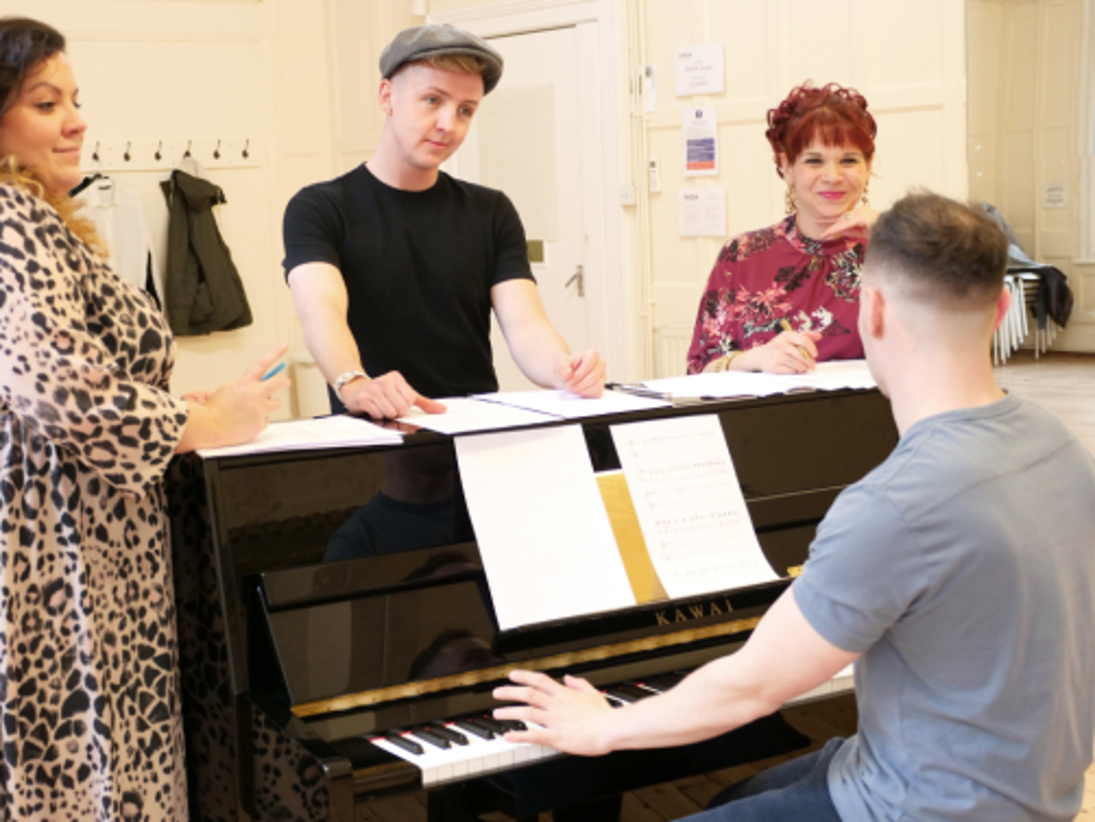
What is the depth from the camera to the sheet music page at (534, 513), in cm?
182.4
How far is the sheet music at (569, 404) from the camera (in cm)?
204.5
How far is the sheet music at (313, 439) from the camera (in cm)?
181.2
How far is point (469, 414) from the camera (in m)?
1.93
